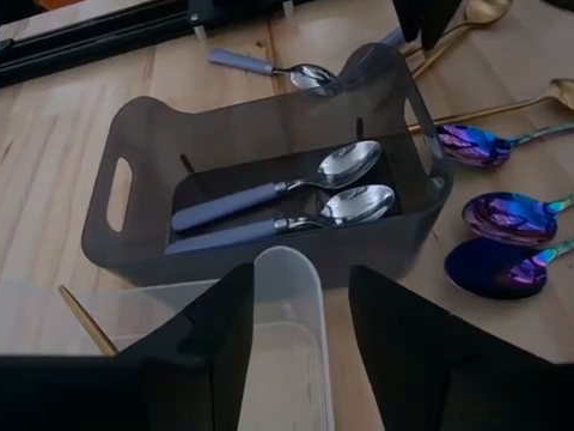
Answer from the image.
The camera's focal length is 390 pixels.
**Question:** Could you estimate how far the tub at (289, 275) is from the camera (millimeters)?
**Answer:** 202 mm

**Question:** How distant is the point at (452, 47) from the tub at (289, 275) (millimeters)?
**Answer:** 285 mm

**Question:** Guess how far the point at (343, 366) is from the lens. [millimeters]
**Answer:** 220 mm

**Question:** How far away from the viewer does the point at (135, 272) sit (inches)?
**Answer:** 8 in

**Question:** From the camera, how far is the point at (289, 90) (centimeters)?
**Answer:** 37 cm

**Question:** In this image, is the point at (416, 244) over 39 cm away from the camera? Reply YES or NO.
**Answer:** NO

